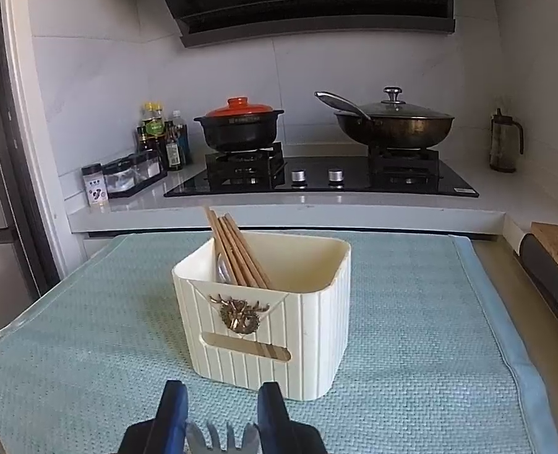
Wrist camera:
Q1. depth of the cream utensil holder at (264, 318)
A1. 32.2 centimetres

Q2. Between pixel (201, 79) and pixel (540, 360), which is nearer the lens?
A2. pixel (540, 360)

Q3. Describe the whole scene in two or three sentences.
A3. A cream ribbed container holding wooden chopsticks stands on a light blue-green woven cloth, with dark gripper fingers and the tines of a fork at the bottom edge. Behind it, a black gas cooktop holds a dark pot with an orange-red lid and a covered wok. Bottles and seasoning jars stand on the counter to the left, and a range hood hangs above.

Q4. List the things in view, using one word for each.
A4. Container, chopsticks, cloth, cooktop, pot, wok, lids, bottles, jars, counter, hood, gripper, fork

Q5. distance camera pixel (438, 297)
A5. 51.0 centimetres

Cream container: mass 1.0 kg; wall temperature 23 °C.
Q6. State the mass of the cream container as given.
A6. 1.0 kg

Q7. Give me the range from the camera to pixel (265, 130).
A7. 100.1 centimetres

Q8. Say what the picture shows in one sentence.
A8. A kitchen with a cream container of chopsticks on a blue-green cloth in front of a cooktop with two covered pans.

